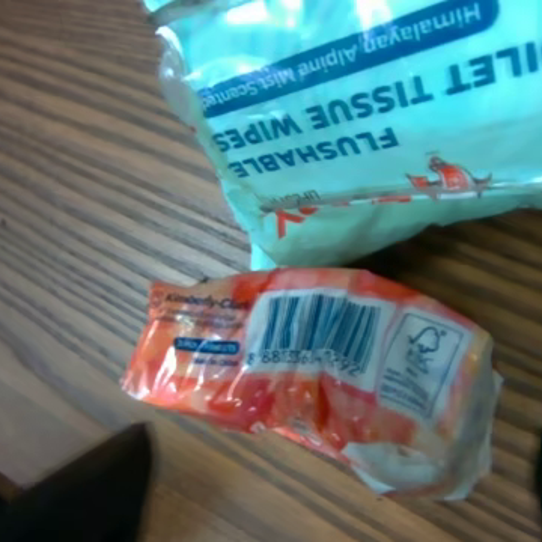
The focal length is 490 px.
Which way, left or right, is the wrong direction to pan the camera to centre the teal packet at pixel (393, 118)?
left
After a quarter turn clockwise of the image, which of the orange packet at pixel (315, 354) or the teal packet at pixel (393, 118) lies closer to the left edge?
the orange packet
